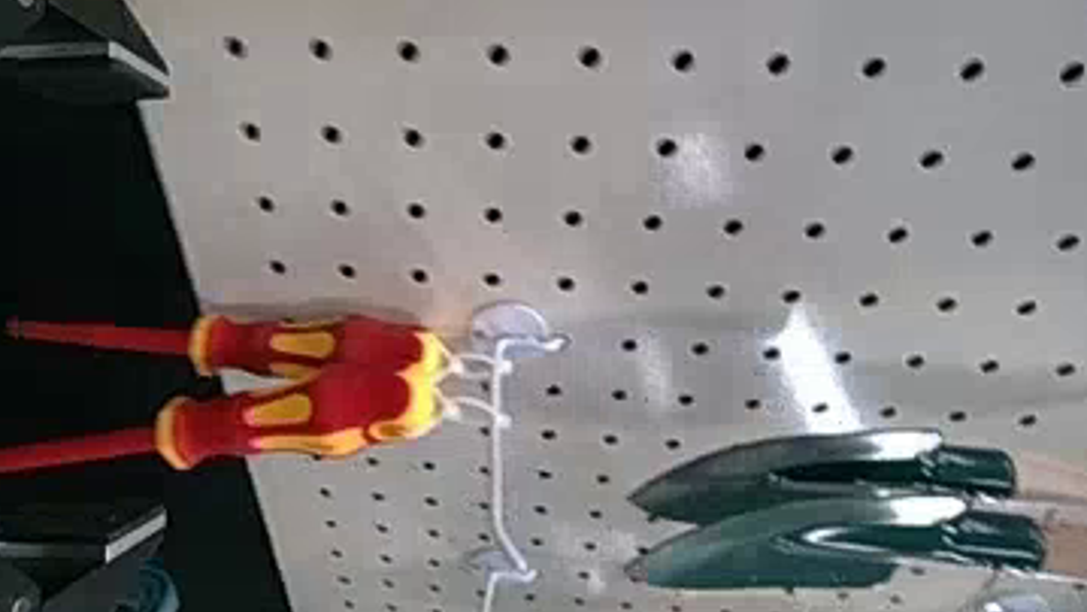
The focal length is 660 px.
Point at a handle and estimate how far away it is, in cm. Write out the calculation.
Location: (355, 407)
Edge pixels: (160, 424), (434, 403)
Size in the image = √((434 - 160)² + (424 - 403)²) = 275 px
True size ≈ 9.9 cm
Depth = focal length × true size / size in the image = 660 × 9.9 / 275 = 23.8 cm
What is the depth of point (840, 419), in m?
0.288
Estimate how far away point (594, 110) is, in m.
0.218
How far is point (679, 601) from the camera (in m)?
0.386
